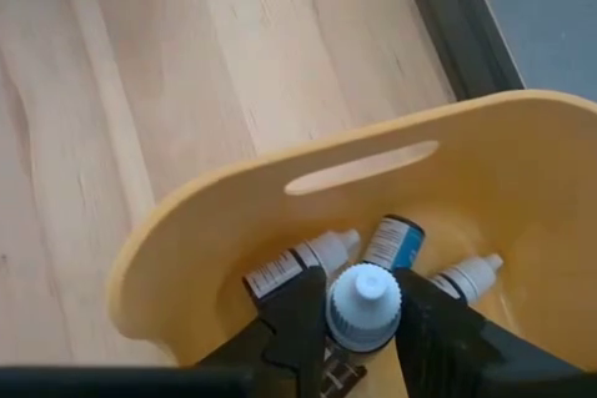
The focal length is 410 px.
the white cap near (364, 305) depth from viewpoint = 8.2 cm
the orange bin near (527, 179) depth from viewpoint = 14.0 cm
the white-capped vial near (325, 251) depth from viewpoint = 15.5 cm
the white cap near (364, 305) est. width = 1.5 cm
